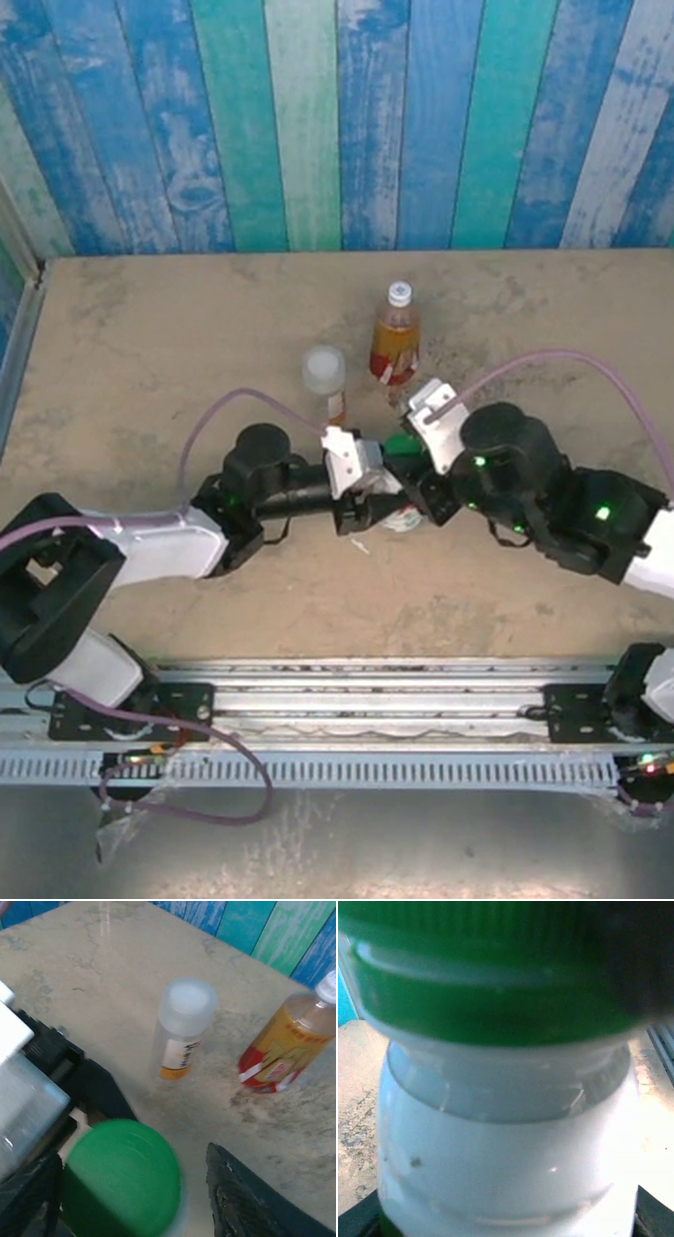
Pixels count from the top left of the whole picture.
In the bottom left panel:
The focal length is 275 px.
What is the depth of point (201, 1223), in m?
0.30
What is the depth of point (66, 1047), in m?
0.10
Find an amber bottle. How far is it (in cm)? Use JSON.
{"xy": [288, 1042], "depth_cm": 30.6}
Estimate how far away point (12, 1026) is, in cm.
9.3
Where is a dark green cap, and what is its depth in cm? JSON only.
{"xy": [123, 1181], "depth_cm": 8.2}
